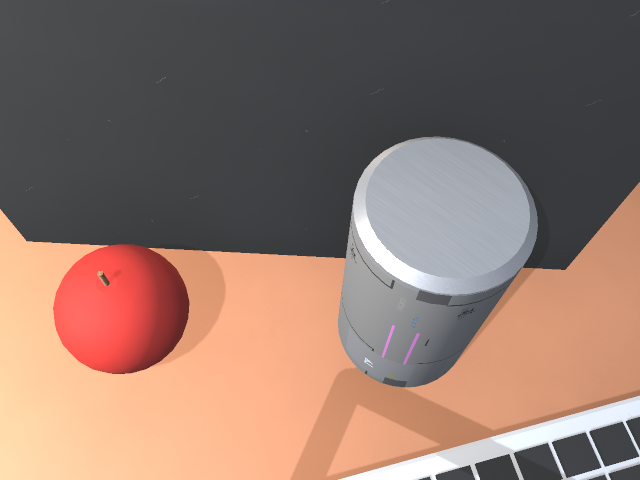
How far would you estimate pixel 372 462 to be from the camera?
292 millimetres

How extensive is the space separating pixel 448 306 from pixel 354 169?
0.082m

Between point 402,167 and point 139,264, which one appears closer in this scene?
point 402,167

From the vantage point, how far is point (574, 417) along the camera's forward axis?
0.291 m

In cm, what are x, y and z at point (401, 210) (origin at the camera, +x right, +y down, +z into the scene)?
(2.9, -1.0, 21.6)

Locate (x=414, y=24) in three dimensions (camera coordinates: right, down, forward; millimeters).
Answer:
(30, -69, 198)

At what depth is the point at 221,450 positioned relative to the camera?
0.962 feet

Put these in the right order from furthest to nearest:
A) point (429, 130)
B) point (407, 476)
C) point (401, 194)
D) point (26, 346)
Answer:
point (26, 346) → point (407, 476) → point (429, 130) → point (401, 194)

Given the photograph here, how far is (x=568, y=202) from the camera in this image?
0.932ft

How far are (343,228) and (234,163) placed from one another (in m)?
0.072

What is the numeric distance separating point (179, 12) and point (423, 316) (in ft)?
0.436

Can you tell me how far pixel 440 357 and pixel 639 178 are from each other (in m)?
0.115

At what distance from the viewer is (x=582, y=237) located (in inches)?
12.25

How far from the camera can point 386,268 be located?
209 mm

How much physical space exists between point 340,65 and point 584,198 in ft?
0.449

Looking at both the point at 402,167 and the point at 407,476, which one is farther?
the point at 407,476

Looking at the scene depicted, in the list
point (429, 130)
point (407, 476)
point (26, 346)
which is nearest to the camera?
point (429, 130)

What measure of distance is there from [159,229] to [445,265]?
174 millimetres

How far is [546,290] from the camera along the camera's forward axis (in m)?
0.337

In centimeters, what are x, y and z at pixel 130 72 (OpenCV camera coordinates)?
(-6.8, -6.1, 22.3)

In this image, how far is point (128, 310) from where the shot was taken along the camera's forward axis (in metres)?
0.269

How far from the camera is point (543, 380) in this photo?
31.3 centimetres

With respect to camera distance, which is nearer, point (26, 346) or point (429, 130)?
point (429, 130)
